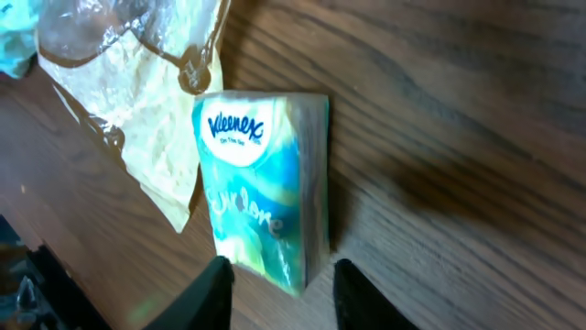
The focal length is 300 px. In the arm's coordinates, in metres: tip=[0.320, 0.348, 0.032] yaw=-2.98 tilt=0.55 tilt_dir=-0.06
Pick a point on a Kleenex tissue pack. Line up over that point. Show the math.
Kleenex tissue pack: pixel (264, 187)
Spot straight below the gripper: (312, 248)
Offset right in the image ≈ -0.015 m
Offset up in the image ≈ 0.024 m
Image right, in the arm's axes = (cos(yaw), sin(yaw)) = (cos(-2.98), sin(-2.98)) = (-0.987, -0.161)
Image up, in the arm's axes = (-sin(yaw), cos(yaw)) = (0.161, -0.987)
Move = offset right × image right + offset up × image up = -0.015 × (-0.987, -0.161) + 0.024 × (0.161, -0.987) = (0.019, -0.021) m
New position = tip + move = (0.320, 0.348) + (0.019, -0.021) = (0.339, 0.327) m
Length of the move = √(0.019² + (-0.021)²) = 0.028 m
Lined up already (within 0.02 m)? 0.028 ≥ 0.02, so no
